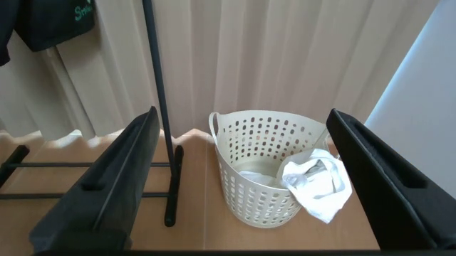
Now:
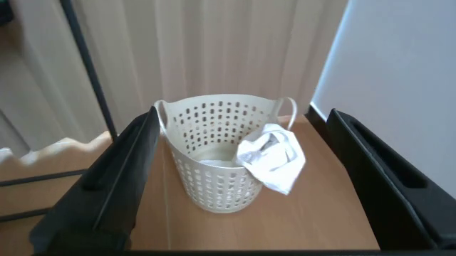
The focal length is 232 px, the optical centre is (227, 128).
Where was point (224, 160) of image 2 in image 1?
[264, 174]
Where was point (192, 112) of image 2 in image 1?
[241, 125]
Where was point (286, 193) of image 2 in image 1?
[327, 221]
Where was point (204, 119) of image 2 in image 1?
[250, 132]
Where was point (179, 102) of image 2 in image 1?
[231, 114]
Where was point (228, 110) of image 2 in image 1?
[275, 127]
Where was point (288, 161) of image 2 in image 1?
[335, 191]
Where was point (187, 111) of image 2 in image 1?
[236, 123]
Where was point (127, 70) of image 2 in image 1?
[187, 77]
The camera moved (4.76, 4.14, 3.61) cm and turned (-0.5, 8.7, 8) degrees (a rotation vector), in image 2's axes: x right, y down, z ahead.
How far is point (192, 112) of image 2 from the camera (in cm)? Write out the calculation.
Same point in image 1: (241, 125)
Lens distortion: small
With the camera's turn undone = (241, 125) rotated by (0.5, -8.7, -8) degrees = (205, 124)
Shift in x = 205 − 192 = 13 px
Pixels from centre = 205 − 227 = -22 px
Depth = (focal length × move right − pixels from centre × move ahead) / shift = (232 × 4.76 − (-22) × 3.61) / 13 = (1104.32 − (-79.42)) / 13 = 1183.74 / 13 = 91.1 cm
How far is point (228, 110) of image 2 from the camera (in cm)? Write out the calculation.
Same point in image 1: (275, 127)
Lens distortion: small
With the camera's turn undone = (275, 127) rotated by (0.5, -8.7, -8) degrees = (239, 121)
Shift in x = 239 − 228 = 11 px
Pixels from centre = 239 − 227 = 12 px
Depth = (focal length × move right − pixels from centre × move ahead) / shift = (232 × 4.76 − 12 × 3.61) / 11 = (1104.32 − 43.32) / 11 = 1061 / 11 = 96.5 cm
